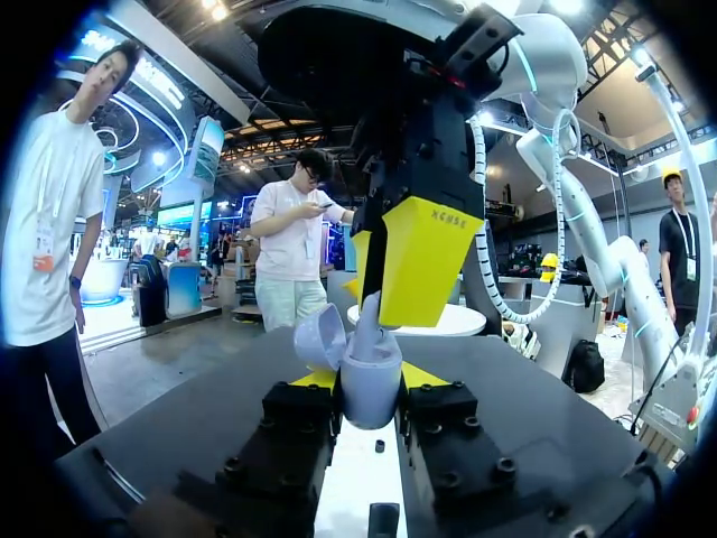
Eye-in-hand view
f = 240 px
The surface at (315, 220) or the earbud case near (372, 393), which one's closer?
The earbud case near (372, 393).

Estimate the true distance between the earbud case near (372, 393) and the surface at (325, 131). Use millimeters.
About 6125 mm.

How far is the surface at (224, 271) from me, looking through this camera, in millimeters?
About 3576 mm.

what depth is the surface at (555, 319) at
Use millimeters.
About 1468 mm.

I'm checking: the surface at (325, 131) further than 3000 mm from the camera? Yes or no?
Yes.

